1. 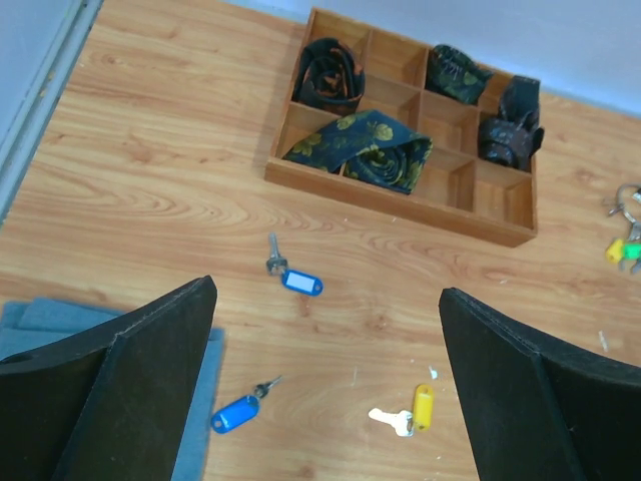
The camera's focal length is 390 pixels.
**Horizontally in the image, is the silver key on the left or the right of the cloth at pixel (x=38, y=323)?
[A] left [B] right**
[B] right

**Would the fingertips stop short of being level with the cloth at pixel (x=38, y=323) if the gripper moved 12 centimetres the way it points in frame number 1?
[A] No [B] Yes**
[A] No

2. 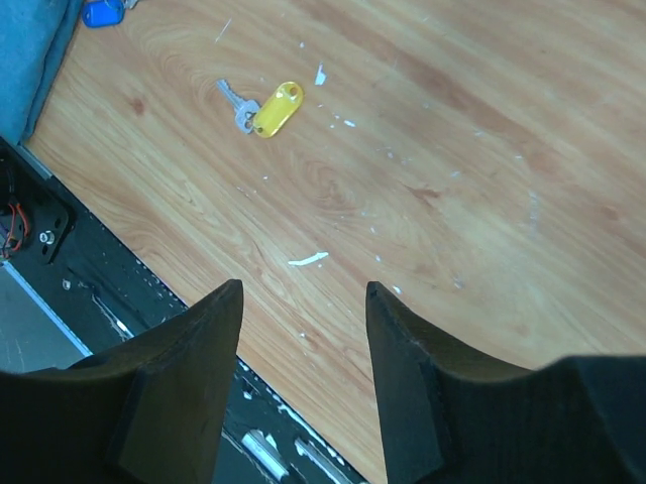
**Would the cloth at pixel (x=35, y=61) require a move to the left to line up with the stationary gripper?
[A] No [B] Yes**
[A] No

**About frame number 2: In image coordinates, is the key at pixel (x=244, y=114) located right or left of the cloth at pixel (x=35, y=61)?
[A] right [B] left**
[A] right

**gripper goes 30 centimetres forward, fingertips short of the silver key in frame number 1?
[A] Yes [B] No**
[B] No

